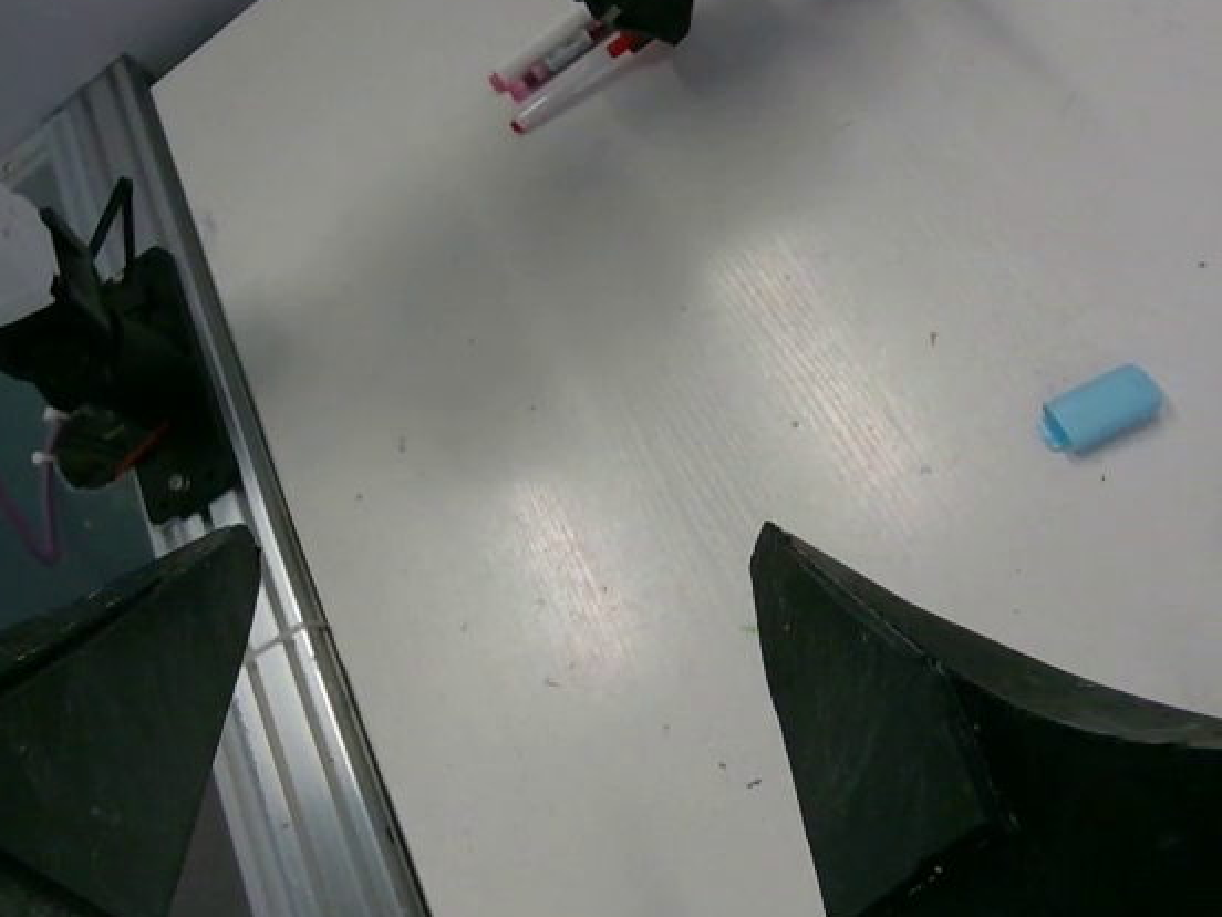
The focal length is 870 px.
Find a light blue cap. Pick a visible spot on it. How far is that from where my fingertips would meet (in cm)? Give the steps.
Where the fingertips would meet: at (498, 549), depth ≈ 14.9 cm
Light blue cap: at (1101, 408), depth ≈ 36.6 cm
Ahead = object depth - fingertip depth = 36.6 - 14.9 = 21.7 cm
Right of the fingertips ≈ 24.8 cm
Down from the fingertips ≈ -3.2 cm
Total distance = √(ahead² + right² + down²) = √(21.7² + 24.8² + (-3.2)²) = 33.1 cm
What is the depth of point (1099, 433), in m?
0.367
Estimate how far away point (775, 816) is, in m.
0.393
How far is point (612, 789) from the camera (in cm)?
42.4
